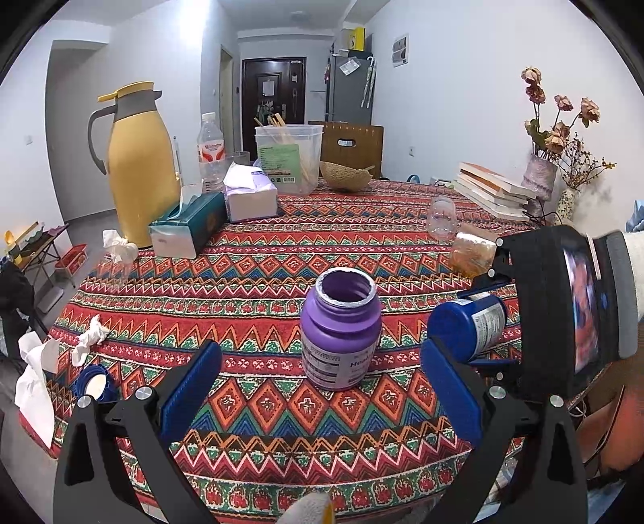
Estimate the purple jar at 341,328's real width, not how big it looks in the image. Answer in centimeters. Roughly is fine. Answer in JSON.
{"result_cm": 6}
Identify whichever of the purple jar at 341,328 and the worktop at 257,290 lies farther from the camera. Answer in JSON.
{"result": "worktop"}
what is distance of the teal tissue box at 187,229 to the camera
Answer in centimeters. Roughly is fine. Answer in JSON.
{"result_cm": 33}
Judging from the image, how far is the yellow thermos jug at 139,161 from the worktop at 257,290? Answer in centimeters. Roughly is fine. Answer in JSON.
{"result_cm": 30}
